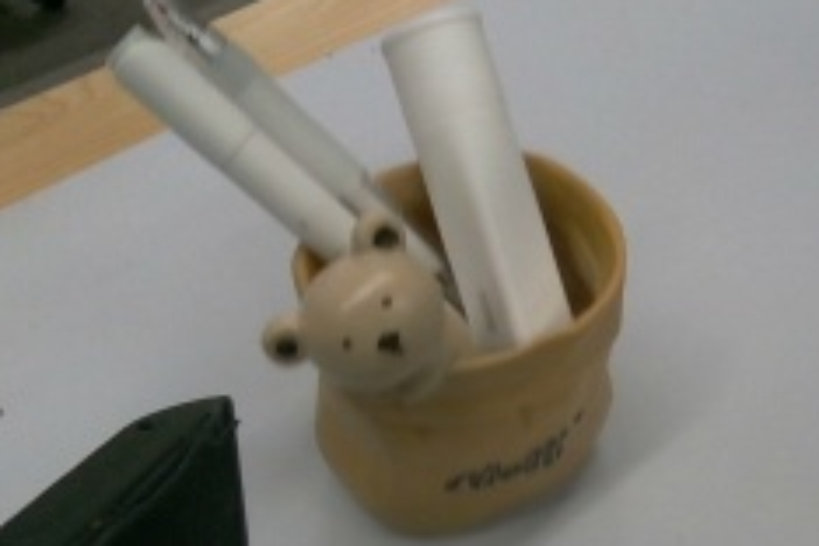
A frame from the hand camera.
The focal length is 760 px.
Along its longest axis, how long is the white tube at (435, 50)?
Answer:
2.9 in
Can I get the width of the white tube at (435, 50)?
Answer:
0.8 in
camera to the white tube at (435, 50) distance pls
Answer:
6.3 in
